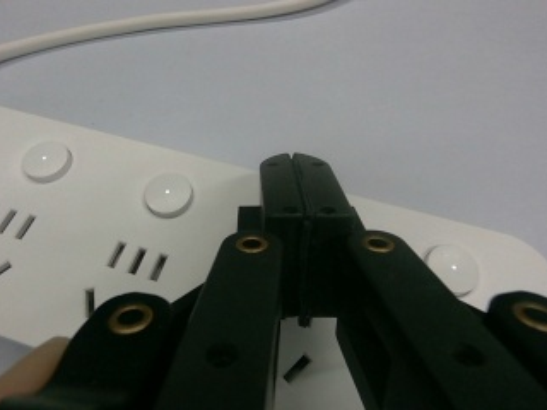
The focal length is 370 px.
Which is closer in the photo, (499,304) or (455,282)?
(499,304)

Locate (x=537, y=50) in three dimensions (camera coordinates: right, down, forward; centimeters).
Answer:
(14.4, -8.4, 20.4)

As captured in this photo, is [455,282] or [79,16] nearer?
[455,282]

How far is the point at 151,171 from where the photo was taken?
0.389 feet

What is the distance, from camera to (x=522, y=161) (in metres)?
0.165

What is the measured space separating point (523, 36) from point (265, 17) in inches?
5.72

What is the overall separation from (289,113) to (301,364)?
11.7 centimetres

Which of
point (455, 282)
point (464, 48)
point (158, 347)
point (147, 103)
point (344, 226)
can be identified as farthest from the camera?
point (464, 48)

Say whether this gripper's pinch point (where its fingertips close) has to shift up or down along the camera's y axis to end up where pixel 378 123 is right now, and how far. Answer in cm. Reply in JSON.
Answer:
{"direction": "up", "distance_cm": 4.0}

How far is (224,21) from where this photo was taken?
0.208 metres

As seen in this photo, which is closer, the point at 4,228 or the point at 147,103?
the point at 4,228

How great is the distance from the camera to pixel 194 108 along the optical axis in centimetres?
17.5

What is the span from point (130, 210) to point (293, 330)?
0.060 meters

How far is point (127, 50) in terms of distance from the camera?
0.639 feet

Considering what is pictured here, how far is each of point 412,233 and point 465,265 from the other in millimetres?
16

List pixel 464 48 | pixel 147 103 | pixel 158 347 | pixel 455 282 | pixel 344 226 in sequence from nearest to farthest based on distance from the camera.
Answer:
pixel 158 347, pixel 344 226, pixel 455 282, pixel 147 103, pixel 464 48

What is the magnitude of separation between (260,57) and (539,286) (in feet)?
0.518

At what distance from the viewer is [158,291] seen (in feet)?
0.326

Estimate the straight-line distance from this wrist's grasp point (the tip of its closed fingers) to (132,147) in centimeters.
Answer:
6.0

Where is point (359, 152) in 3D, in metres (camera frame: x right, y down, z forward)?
(0.038, -0.023, 0.164)

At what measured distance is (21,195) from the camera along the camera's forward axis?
0.113m

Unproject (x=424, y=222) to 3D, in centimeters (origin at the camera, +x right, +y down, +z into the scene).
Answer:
(4.5, 0.5, 11.2)

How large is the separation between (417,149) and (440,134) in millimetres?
15

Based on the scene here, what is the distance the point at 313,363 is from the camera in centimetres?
9.2

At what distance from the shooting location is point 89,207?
0.111 meters

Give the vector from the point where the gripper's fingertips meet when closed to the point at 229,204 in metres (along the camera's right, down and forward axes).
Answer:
(-0.021, -0.002, 0.001)

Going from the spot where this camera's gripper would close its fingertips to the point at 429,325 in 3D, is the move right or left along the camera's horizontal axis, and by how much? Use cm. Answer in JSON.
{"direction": "right", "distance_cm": 1.6}
